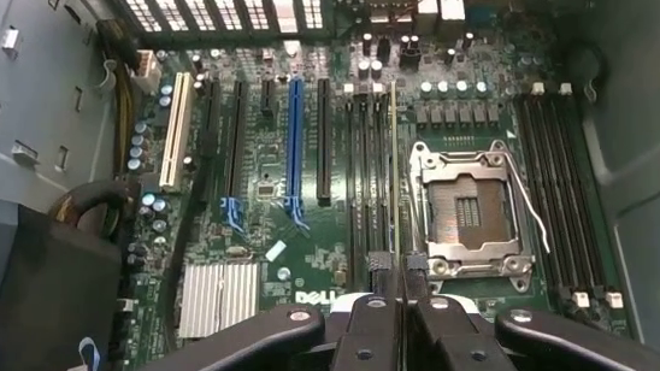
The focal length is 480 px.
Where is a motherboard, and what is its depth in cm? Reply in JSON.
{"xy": [434, 146], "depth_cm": 33.8}
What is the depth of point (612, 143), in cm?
31.8
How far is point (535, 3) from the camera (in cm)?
37.2
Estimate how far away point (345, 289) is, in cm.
29.5
